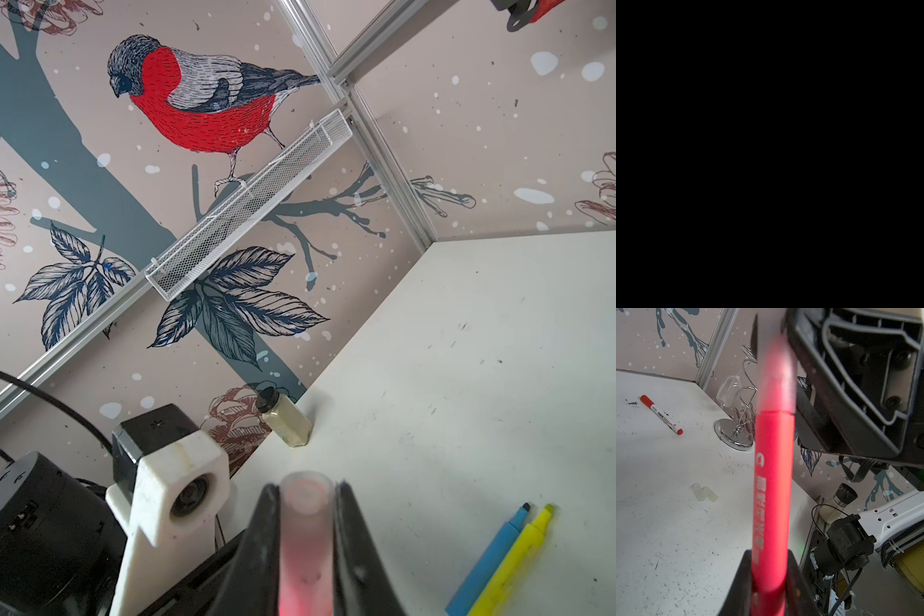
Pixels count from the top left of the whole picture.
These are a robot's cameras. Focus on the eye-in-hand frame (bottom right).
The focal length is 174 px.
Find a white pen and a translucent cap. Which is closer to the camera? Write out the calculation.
White pen: pixel (661, 414), depth ≈ 47.1 cm
Translucent cap: pixel (776, 375), depth ≈ 5.7 cm
Comparison: 5.7 < 47.1
Closer to the camera: translucent cap
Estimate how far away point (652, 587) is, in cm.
23.2
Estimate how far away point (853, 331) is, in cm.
7.0
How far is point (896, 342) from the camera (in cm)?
8.3
